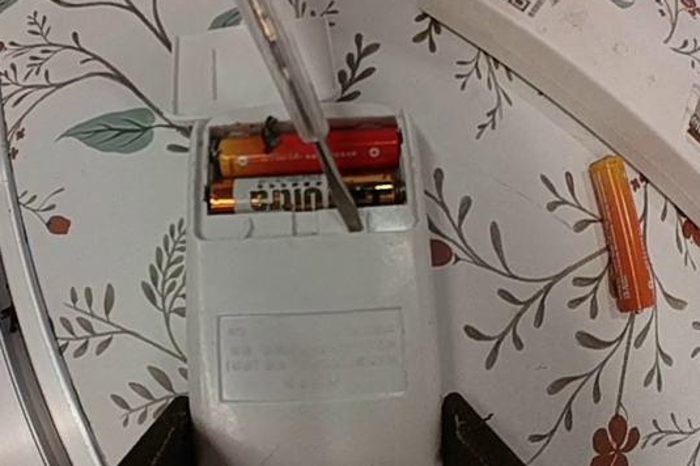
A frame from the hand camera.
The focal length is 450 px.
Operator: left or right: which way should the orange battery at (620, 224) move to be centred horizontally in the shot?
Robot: left
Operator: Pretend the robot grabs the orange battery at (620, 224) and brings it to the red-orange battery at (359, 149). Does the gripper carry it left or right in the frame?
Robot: left
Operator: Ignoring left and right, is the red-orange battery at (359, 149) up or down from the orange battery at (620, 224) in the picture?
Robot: up
